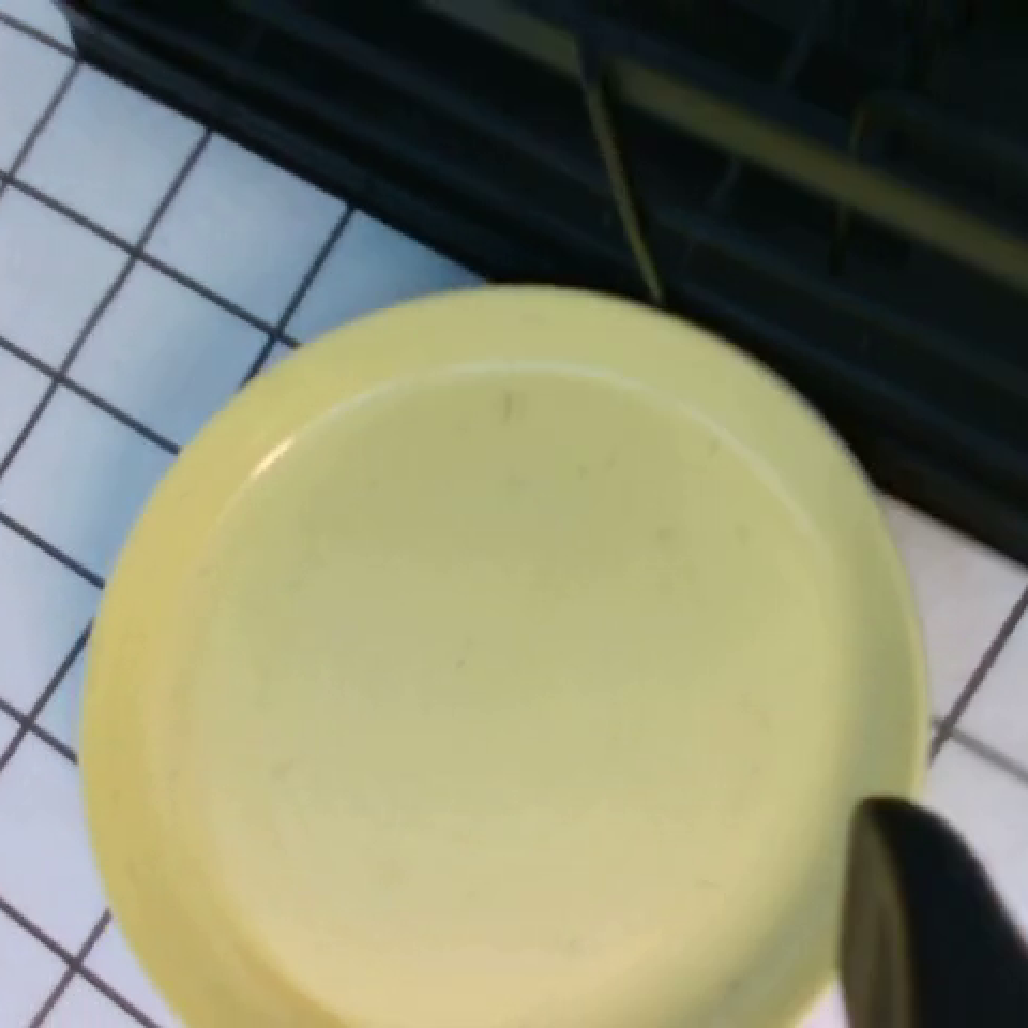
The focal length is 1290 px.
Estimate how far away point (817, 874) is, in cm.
29.5
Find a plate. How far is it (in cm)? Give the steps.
Pixel: (487, 667)
Opposite edges: (91, 657), (924, 657)
Apparent size = 924 - 91 = 833 px
True size: about 20.8 cm
Depth = focal length * true size / apparent size = 1290 * 20.8 / 833 = 32.2 cm
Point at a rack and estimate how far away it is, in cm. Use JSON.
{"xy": [829, 129], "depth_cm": 20.4}
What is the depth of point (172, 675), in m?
0.345
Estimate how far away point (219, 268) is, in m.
0.393
